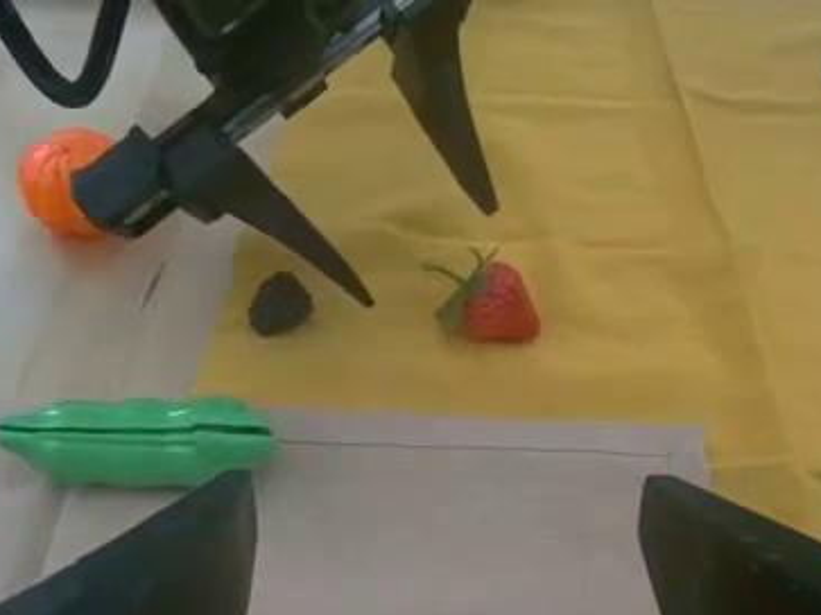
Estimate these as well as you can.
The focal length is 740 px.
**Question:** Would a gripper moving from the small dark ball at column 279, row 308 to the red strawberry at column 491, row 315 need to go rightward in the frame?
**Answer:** Yes

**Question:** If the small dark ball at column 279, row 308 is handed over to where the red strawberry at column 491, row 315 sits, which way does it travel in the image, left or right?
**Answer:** Right

